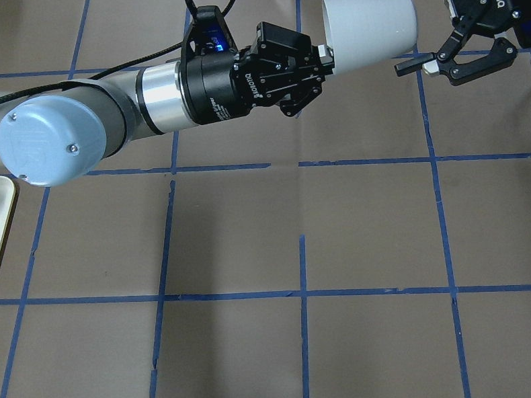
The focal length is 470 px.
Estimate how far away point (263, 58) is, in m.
0.482
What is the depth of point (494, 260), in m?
0.793
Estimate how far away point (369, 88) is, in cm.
94.6
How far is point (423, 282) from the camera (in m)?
0.782
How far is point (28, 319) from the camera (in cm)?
79.6
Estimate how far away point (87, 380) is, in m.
0.746
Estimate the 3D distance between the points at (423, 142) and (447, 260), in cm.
22.6
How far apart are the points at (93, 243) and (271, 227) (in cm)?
31.9
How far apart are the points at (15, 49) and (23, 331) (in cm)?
61.9
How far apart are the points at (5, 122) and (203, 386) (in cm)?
52.2
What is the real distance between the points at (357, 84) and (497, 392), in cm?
59.2
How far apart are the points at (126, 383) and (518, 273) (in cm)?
65.9
